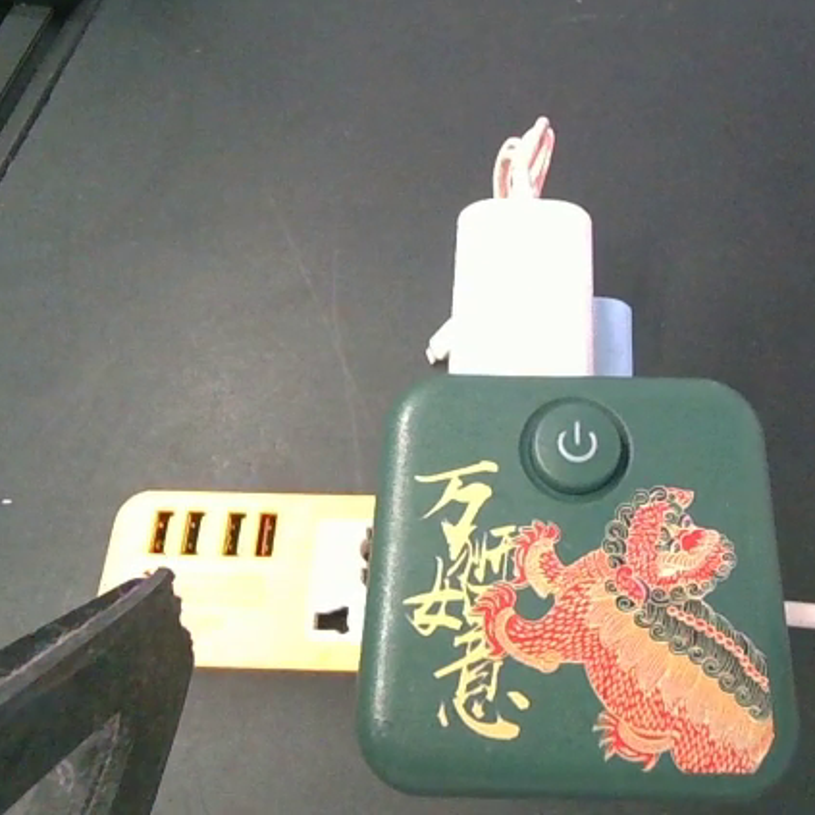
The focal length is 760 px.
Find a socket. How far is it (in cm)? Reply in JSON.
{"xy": [270, 565], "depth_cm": 21.6}
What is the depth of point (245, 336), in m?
0.281
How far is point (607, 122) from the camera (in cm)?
31.9
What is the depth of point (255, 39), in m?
0.345
